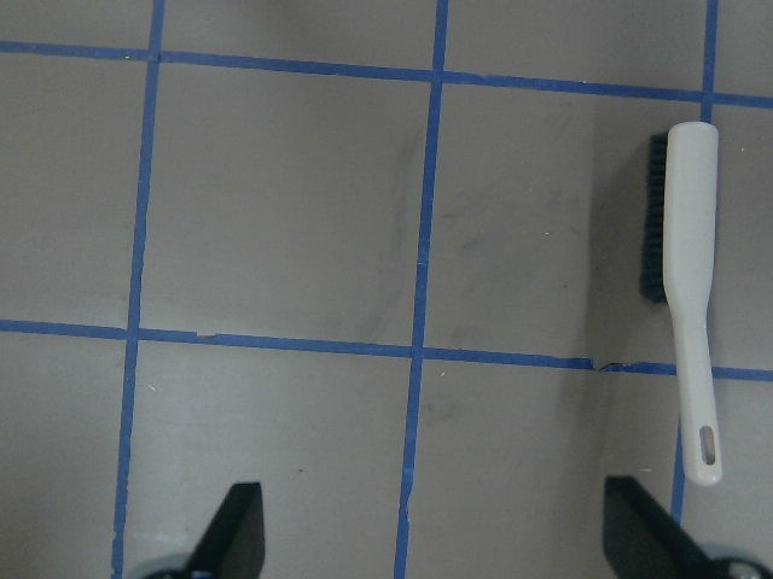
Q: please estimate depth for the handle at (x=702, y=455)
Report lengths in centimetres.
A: Around 40.6 cm.
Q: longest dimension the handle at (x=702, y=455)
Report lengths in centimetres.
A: Around 12.3 cm.
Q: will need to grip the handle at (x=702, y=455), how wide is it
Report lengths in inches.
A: Around 0.9 in.
